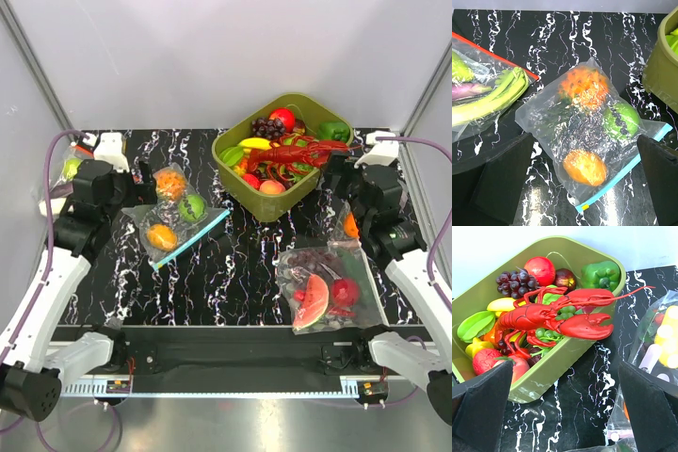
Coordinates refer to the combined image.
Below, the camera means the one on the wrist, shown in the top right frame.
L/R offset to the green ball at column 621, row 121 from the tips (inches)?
Best guess: 2.7 inches right.
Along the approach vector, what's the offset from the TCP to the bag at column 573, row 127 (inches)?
Something like 5.4 inches.
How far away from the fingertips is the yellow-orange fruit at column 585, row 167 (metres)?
Around 0.217 metres, I'd say.
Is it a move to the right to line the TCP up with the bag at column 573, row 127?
no
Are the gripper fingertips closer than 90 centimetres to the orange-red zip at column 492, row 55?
yes
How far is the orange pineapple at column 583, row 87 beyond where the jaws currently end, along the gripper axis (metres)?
Close to 0.192 metres.
